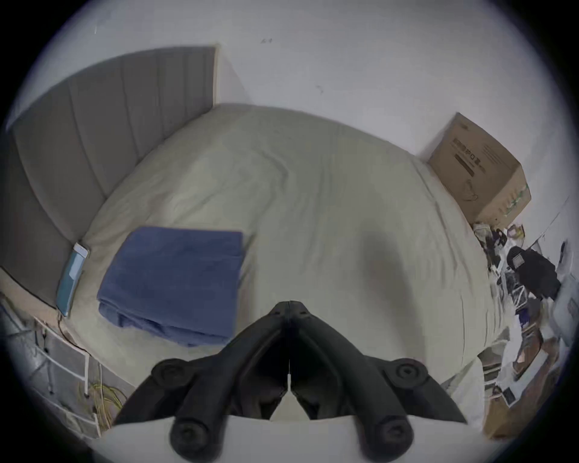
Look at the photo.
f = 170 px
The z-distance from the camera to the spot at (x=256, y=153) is 46 cm.
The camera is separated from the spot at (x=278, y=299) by 24 cm.
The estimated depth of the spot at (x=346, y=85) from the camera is 67 cm.
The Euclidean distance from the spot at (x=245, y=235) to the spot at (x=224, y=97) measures 97 cm.
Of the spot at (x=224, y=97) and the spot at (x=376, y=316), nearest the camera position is the spot at (x=376, y=316).
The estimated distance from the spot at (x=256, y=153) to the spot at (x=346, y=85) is 73 cm.
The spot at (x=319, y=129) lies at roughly 70 cm from the camera.
